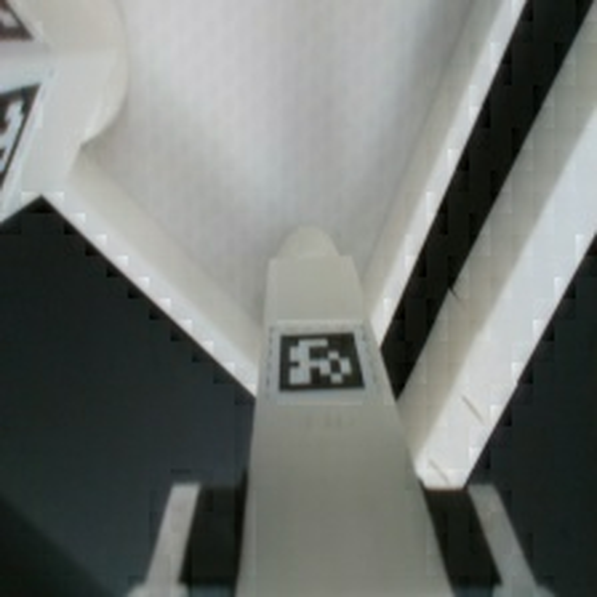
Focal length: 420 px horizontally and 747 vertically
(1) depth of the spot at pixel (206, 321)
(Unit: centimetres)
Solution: 16.2 centimetres
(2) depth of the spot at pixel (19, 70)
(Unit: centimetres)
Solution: 9.1 centimetres
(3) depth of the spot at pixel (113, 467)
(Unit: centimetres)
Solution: 20.3 centimetres
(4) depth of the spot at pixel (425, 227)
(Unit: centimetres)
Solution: 15.6 centimetres
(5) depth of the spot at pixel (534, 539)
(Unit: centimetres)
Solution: 22.1 centimetres
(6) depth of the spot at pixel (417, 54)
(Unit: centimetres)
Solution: 17.3 centimetres
